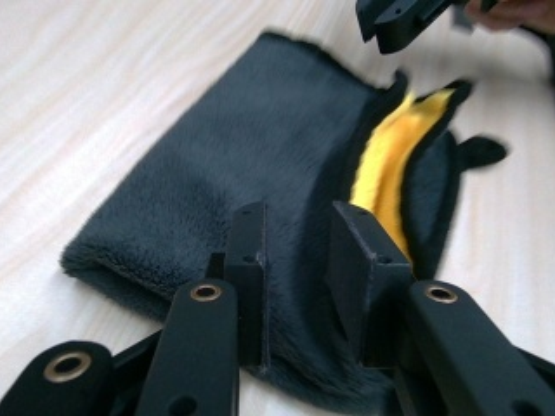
What distance is the spot at <356, 191> from the camera at?
a: 7.4 inches
b: 15.0 inches
a: 7.4 inches
What distance is the spot at <550, 42> from the camera at?
a: 20.0 inches
b: 13.6 inches
c: 43.6 inches
d: 29.5 inches
b: 13.6 inches
What distance is the spot at <470, 198> from the camera at?
a: 4.8 inches
b: 8.8 inches
c: 2.6 inches
b: 8.8 inches
